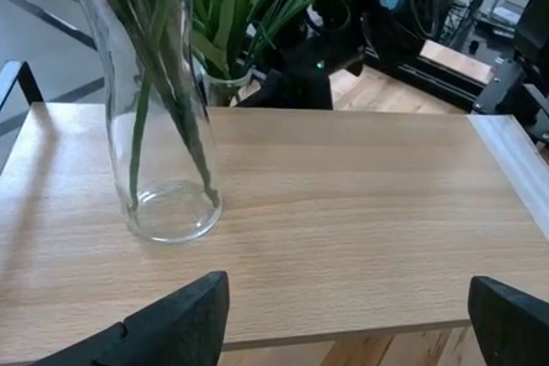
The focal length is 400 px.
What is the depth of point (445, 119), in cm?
36.1
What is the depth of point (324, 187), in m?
0.282
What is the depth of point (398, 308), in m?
0.230
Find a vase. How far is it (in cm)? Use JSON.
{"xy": [161, 144], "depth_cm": 20.1}
